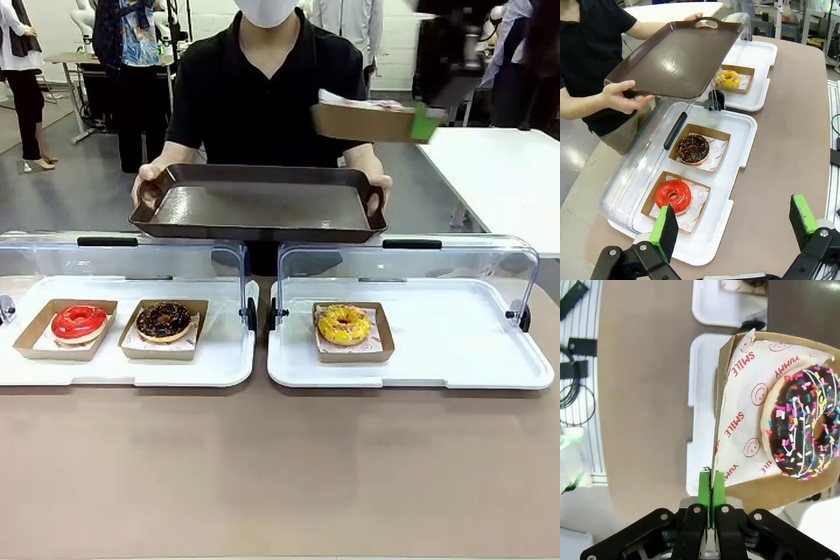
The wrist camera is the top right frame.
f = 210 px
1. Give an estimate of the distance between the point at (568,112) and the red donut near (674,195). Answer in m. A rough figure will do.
~0.39 metres.
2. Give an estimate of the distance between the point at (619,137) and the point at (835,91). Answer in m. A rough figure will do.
~1.09 metres.
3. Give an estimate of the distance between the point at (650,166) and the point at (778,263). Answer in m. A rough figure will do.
~0.43 metres.
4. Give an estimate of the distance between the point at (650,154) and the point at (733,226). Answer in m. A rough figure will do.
~0.32 metres.
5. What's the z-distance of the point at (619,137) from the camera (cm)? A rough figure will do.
~94 centimetres.
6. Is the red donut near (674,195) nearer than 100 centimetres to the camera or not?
Yep.
